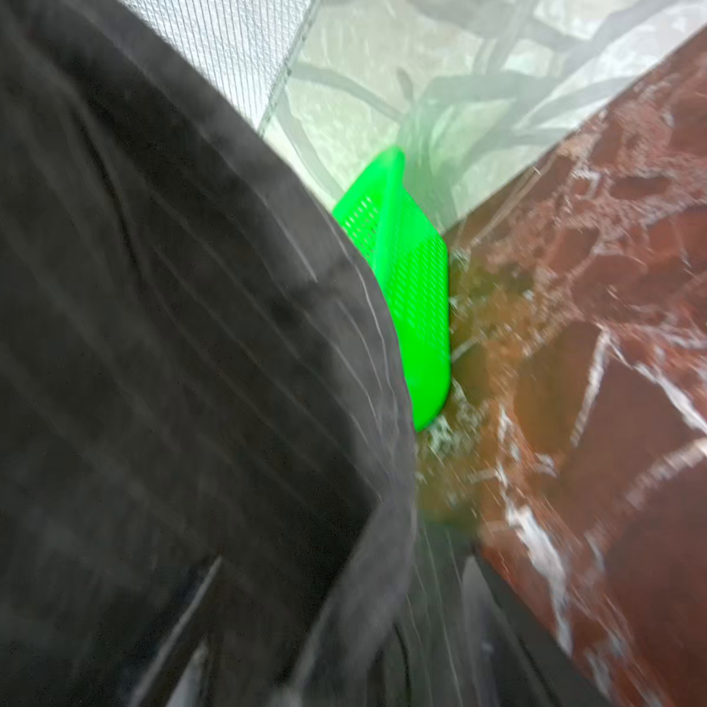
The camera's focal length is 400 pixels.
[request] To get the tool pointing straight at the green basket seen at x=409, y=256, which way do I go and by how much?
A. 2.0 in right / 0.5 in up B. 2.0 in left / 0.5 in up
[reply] A
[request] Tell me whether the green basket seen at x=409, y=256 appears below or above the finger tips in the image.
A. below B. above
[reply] B
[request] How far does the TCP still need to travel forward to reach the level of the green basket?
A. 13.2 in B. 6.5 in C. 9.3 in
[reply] C
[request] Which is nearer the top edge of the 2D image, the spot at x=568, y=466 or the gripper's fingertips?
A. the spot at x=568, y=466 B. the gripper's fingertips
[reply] A
